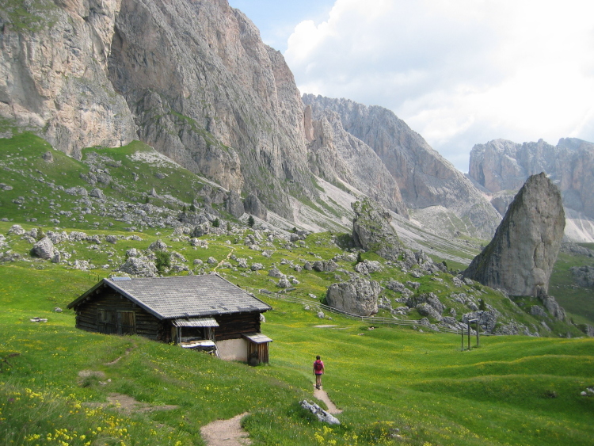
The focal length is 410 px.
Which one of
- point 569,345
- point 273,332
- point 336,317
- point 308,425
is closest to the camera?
point 308,425

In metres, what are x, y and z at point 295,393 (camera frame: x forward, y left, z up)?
(19.72, 0.10, -8.21)

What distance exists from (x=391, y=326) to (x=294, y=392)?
168 feet

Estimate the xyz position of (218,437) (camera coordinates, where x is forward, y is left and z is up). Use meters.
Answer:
(13.84, 2.64, -7.26)

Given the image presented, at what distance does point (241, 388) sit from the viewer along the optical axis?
63.9ft

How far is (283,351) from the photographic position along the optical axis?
38.5 m

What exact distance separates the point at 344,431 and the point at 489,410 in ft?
47.0

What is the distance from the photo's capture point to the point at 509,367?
3303 cm

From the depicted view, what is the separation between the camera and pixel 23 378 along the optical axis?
15.5 m

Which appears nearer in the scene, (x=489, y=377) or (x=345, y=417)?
(x=345, y=417)

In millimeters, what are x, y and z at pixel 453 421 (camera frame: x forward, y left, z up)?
(22891, -8757, -11129)

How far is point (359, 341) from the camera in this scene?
165 feet

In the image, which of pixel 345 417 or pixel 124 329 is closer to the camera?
pixel 345 417

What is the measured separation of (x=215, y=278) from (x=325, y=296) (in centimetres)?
4207

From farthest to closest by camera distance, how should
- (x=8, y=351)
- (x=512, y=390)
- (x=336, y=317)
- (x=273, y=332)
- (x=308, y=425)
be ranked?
(x=336, y=317) > (x=273, y=332) > (x=512, y=390) > (x=8, y=351) > (x=308, y=425)

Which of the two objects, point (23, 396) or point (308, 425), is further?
point (308, 425)

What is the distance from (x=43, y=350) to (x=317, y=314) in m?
49.2

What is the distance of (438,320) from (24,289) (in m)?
65.3

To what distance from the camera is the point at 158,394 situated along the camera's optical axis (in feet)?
54.7

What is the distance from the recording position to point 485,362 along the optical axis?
115 feet

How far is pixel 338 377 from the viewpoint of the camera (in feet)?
98.0

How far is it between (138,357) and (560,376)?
94.2 feet

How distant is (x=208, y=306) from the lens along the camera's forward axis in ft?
100
